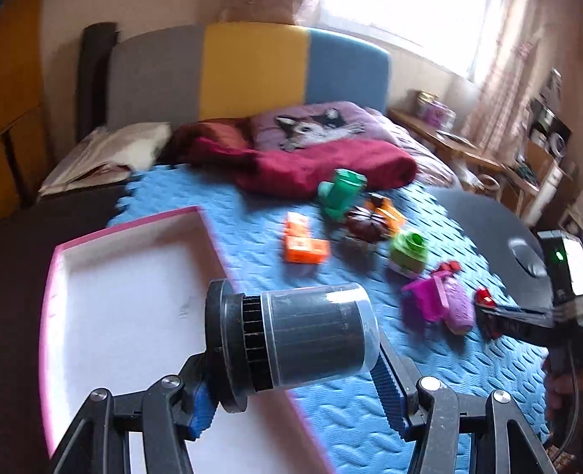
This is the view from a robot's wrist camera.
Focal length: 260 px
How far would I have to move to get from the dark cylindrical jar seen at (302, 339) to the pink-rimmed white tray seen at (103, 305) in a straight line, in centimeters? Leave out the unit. 22.6
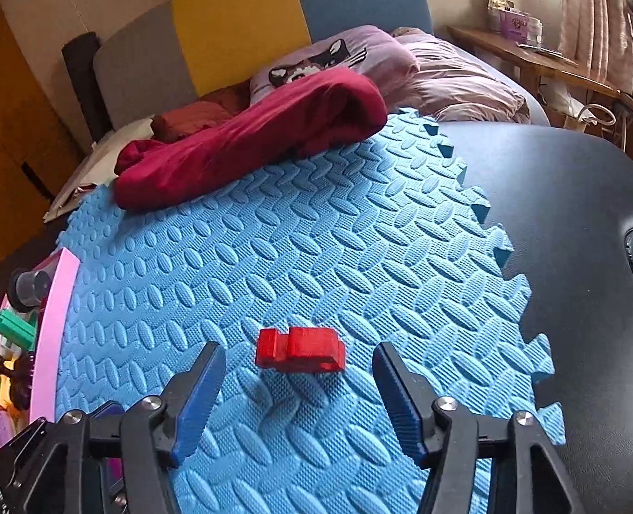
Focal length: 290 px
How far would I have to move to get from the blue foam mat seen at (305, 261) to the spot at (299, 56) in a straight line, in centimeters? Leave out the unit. 64.7
